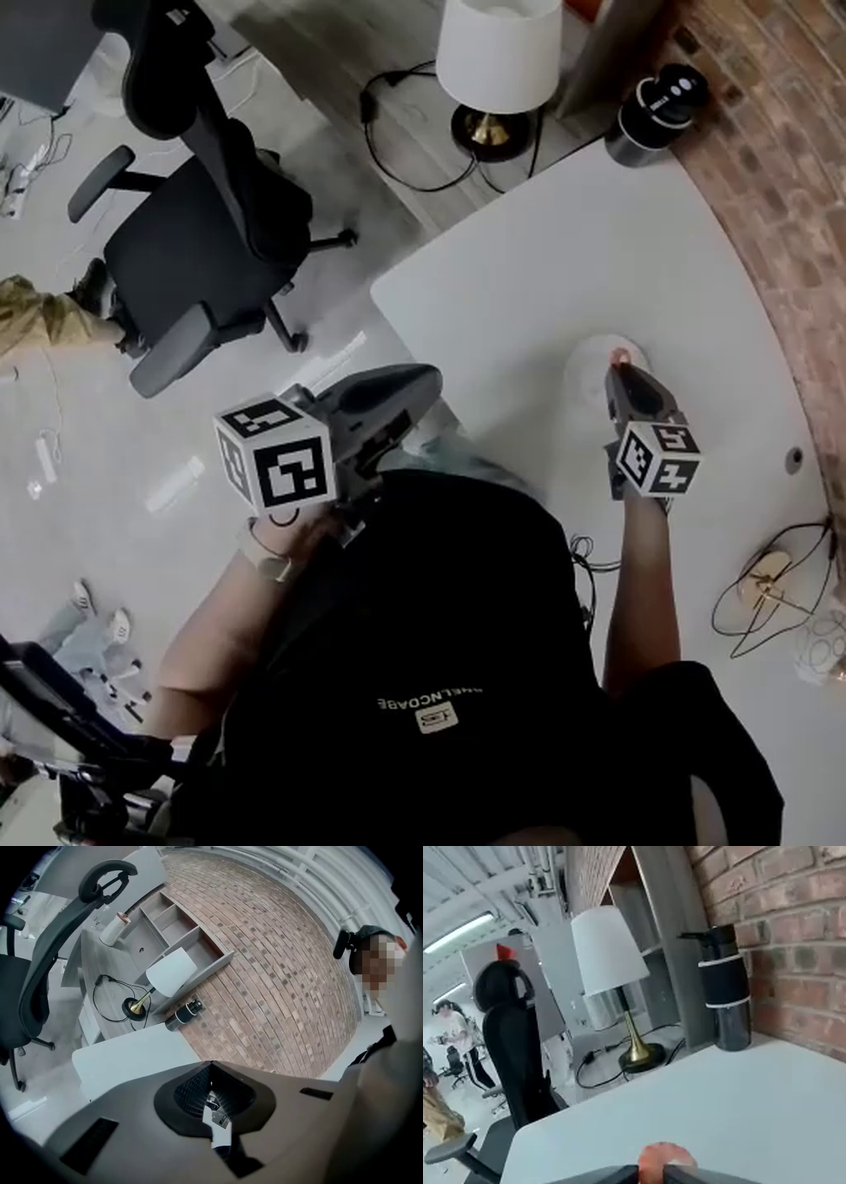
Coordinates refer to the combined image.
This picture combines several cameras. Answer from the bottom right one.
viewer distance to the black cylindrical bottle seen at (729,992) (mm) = 356
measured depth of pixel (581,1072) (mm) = 581
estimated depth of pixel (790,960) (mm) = 312
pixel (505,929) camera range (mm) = 3649
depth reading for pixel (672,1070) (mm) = 395
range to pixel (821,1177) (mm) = 102
